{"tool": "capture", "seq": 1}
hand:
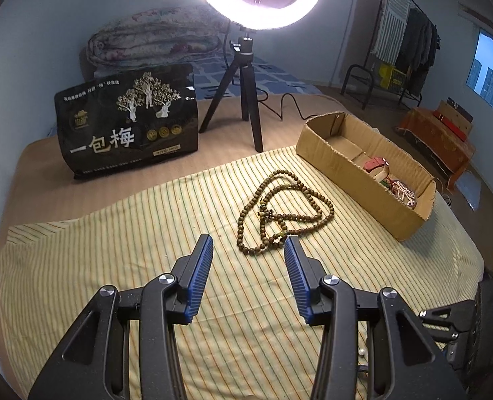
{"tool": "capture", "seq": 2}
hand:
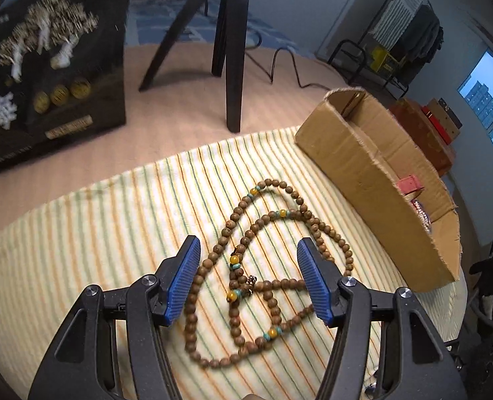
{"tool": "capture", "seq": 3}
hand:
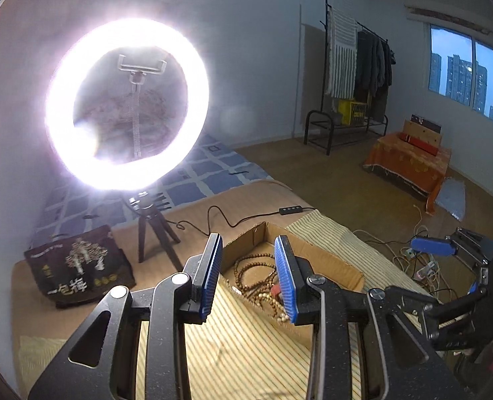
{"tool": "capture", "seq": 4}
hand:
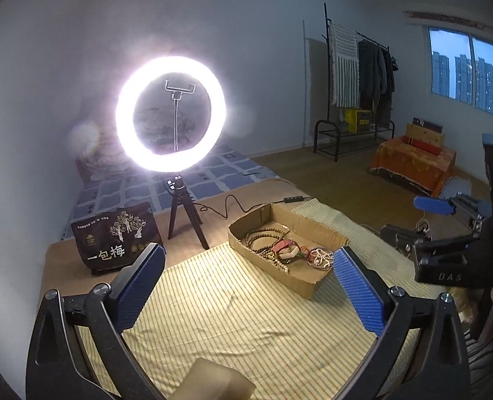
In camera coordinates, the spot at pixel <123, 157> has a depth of 103.6 centimeters.
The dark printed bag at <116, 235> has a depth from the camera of 43.4 centimeters.
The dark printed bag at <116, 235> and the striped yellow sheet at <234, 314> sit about 33.4 centimeters from each other.
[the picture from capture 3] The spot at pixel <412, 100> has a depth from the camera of 186.0 centimeters.
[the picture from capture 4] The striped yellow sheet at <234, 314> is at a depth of 35.9 centimeters.
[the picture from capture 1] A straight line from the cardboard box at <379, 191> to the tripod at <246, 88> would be 26.5 centimeters long.
